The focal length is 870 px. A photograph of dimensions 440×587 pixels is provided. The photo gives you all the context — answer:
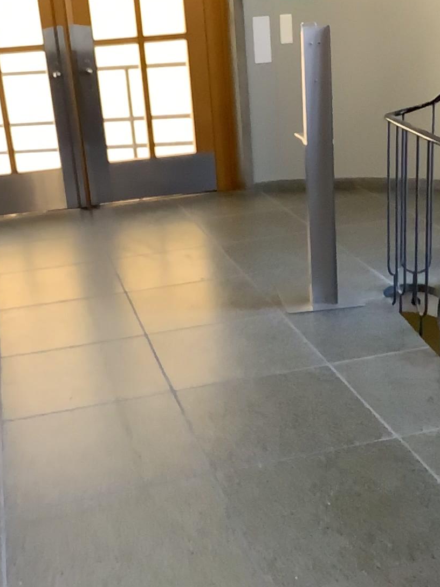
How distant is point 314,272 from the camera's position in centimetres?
431

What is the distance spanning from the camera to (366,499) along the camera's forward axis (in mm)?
2712

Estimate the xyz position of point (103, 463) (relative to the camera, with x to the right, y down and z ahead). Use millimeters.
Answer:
(-409, 595, 3052)

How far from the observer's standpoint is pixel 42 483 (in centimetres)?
295

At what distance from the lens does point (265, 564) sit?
8.04 ft

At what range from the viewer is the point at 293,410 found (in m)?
3.33

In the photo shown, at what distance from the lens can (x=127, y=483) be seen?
2915 mm

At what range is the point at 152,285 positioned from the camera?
484cm

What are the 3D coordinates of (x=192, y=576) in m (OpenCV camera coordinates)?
(-0.08, 0.79, 2.42)

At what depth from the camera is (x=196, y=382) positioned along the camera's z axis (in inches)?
143

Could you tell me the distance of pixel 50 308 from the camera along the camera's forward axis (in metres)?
4.60
